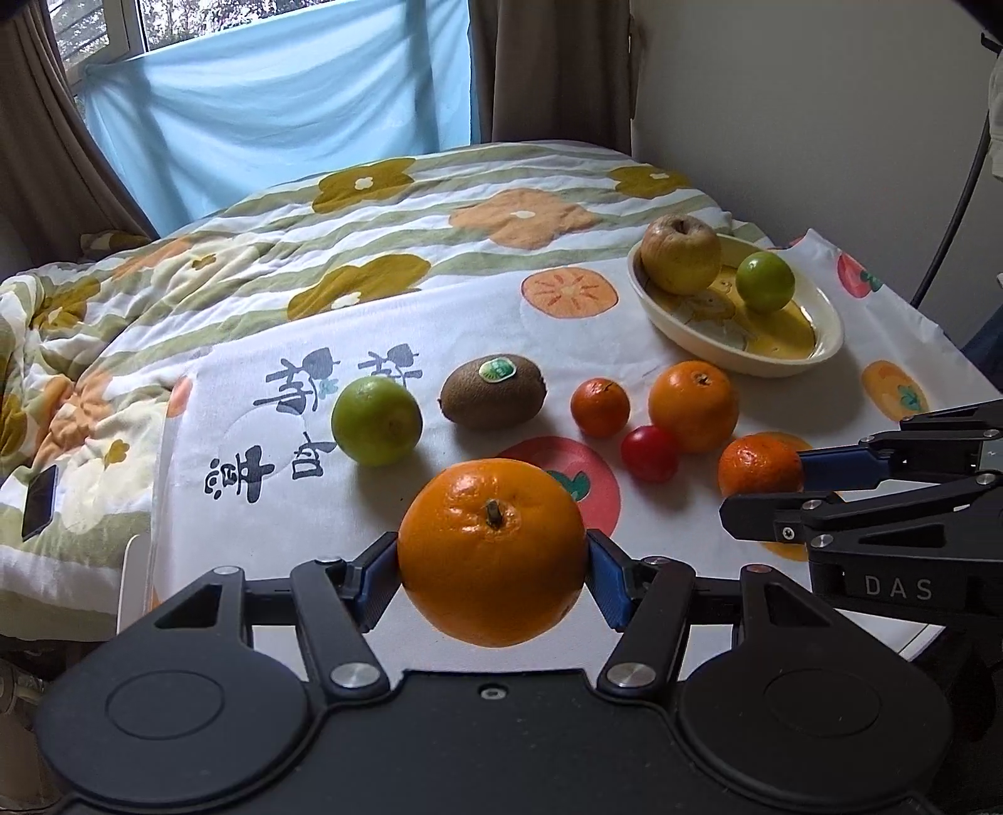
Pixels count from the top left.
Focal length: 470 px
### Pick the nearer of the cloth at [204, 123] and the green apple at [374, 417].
The green apple.

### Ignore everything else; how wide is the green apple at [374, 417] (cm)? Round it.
5 cm.

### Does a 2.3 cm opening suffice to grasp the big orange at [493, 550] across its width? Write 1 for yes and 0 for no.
0

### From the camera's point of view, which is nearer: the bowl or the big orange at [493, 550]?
The big orange.

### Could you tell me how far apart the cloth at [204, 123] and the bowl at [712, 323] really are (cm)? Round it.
159 cm.

